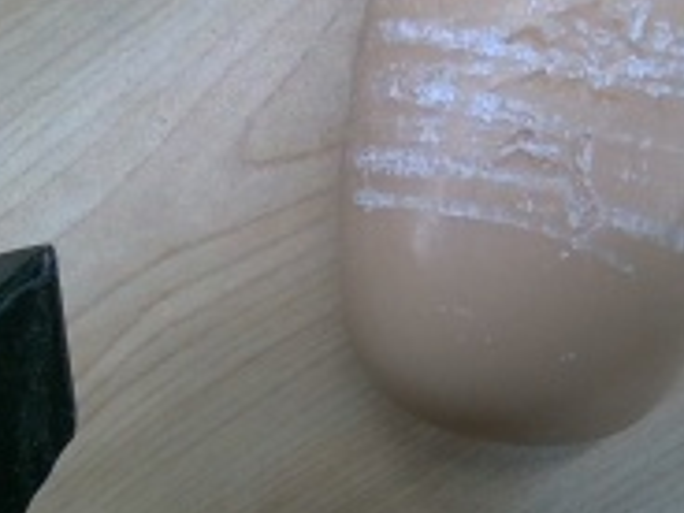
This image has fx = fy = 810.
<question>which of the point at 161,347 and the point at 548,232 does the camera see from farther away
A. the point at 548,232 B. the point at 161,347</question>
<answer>B</answer>
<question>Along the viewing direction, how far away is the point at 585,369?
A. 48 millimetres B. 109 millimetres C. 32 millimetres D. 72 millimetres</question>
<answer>B</answer>
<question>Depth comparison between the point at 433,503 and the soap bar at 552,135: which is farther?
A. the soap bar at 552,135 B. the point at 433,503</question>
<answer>B</answer>
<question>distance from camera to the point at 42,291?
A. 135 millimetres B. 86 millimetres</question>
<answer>B</answer>
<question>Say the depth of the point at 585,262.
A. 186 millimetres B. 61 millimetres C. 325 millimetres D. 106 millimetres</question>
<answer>D</answer>
